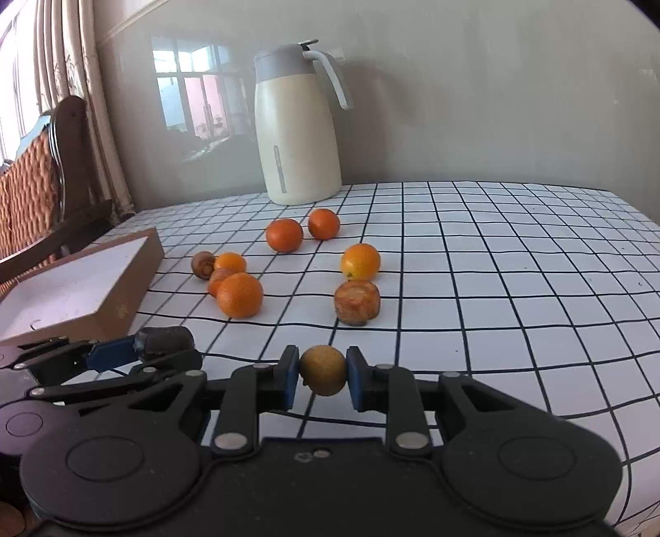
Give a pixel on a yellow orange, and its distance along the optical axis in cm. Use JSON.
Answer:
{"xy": [360, 262], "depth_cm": 26.0}

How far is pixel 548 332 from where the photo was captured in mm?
178

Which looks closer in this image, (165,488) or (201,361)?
(165,488)

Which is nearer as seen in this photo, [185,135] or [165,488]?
[165,488]

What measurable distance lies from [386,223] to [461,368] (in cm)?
24.4

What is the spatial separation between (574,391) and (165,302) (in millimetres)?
363

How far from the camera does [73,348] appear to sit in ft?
0.456

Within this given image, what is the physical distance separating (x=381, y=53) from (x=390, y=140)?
0.173m

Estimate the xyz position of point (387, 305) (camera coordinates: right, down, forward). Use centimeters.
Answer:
(5.1, 2.0, 24.0)

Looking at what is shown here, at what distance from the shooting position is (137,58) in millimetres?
515

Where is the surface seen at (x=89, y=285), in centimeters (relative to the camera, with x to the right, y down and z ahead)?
(-34.6, 0.8, 35.8)

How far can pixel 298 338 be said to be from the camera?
8.73 inches

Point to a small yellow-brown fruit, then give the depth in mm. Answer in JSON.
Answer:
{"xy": [324, 371], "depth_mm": 117}

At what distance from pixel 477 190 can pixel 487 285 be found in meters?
0.287

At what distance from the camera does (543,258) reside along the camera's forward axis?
0.258 meters

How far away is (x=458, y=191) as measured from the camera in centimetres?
46.0

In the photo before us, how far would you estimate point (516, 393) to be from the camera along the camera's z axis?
5.72 inches

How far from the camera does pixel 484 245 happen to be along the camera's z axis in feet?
0.977

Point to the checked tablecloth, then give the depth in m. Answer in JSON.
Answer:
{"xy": [495, 290], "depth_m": 0.232}

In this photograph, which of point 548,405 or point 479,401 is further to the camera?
point 548,405
